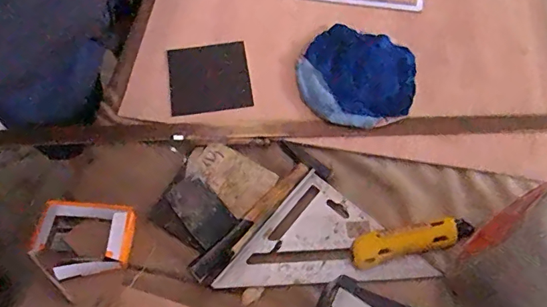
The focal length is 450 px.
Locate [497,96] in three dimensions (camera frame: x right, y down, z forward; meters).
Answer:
(0.296, -0.078, 0.634)

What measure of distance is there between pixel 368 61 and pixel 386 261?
0.267 metres

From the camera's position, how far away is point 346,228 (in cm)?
54.7

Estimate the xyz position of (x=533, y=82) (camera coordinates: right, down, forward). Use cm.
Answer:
(35.3, -10.0, 65.5)

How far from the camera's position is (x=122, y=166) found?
56.2cm

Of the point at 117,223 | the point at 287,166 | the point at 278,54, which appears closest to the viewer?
the point at 117,223

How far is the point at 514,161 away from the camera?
59.2 cm

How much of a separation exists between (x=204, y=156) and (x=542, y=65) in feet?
1.629

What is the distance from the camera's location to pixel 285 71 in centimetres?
62.8

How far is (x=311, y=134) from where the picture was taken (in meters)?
0.590

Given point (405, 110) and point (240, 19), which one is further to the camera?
point (240, 19)

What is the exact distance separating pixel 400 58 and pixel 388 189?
0.622 feet

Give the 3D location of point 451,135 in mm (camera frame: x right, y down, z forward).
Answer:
(224, -25, 602)

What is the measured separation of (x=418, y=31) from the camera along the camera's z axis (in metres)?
0.688

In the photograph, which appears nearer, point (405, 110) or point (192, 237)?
point (192, 237)

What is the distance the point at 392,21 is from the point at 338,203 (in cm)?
30.6

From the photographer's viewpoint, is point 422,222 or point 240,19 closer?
point 422,222

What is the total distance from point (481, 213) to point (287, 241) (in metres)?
0.231

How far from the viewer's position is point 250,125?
594mm

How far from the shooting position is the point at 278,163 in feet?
1.877

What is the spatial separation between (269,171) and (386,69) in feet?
0.721

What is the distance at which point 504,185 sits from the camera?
58.2cm

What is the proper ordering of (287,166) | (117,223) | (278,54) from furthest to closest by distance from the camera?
(278,54)
(287,166)
(117,223)
